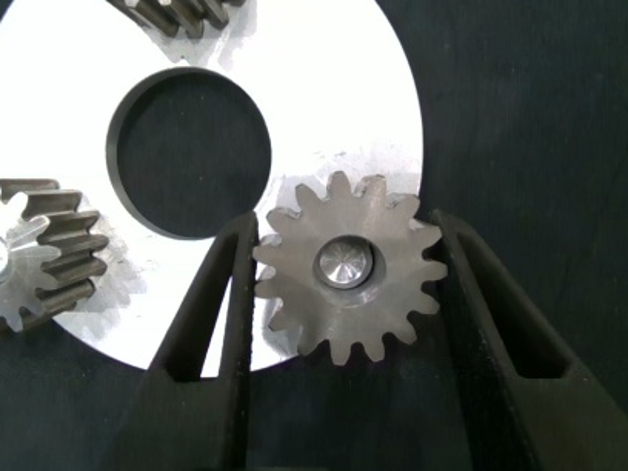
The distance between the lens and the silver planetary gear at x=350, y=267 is 11.2 centimetres.
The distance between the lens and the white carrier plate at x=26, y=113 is 15.1 centimetres.
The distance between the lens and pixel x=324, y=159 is 14.8 centimetres.
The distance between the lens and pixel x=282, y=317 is 10.5 centimetres.
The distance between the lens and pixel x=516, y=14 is 14.7 centimetres.
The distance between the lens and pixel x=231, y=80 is 15.1 centimetres.
